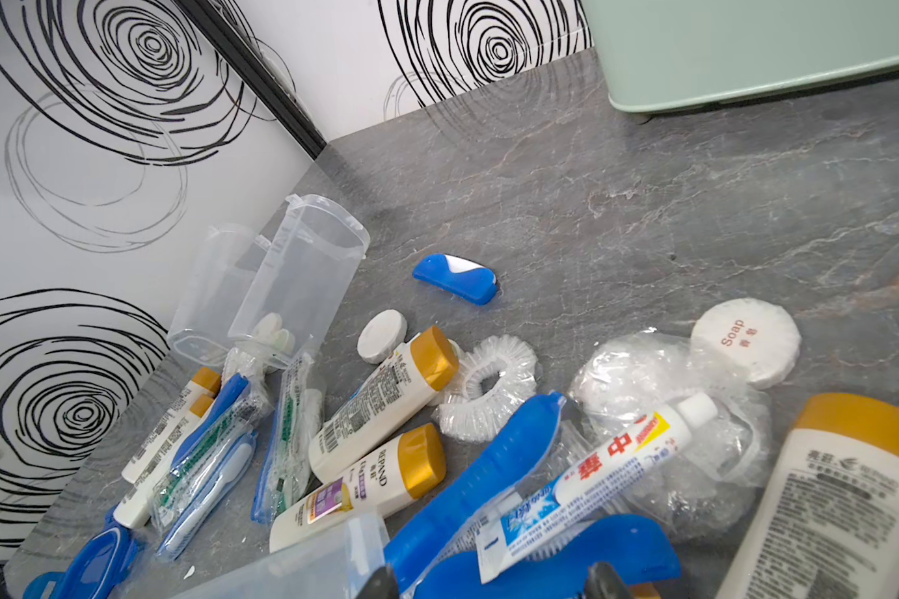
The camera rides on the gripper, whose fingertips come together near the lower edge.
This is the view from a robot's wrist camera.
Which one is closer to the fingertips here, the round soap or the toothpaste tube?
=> Pretty sure it's the toothpaste tube.
